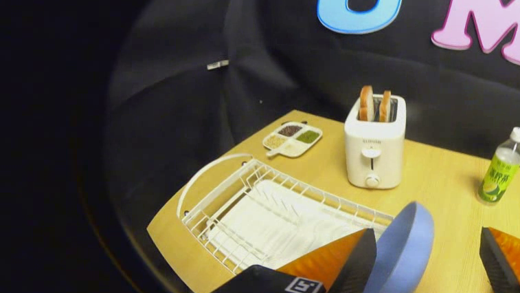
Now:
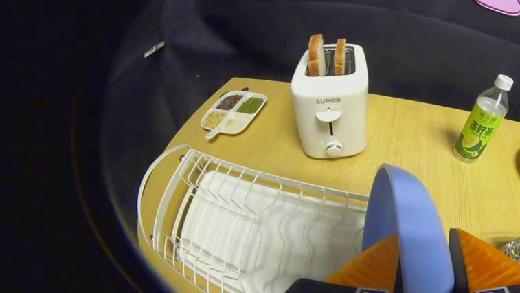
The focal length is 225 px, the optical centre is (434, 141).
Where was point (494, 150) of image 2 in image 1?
[515, 196]
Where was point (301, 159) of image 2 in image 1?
[344, 186]
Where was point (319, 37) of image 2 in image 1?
[369, 88]
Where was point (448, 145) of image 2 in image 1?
[472, 189]
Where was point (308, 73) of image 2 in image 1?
[358, 117]
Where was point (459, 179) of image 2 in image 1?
[478, 220]
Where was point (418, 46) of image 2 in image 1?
[456, 100]
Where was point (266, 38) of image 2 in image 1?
[325, 80]
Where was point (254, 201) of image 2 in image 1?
[298, 208]
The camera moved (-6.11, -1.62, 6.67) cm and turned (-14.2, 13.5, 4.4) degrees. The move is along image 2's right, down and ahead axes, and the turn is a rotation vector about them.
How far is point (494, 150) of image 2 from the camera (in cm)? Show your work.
In image 1: (515, 196)
Lens distortion: too large to triangulate
Depth by eye ≈ 52.9 cm
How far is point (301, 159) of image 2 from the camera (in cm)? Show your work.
In image 1: (344, 186)
Lens distortion: too large to triangulate
Depth by eye ≈ 36.9 cm
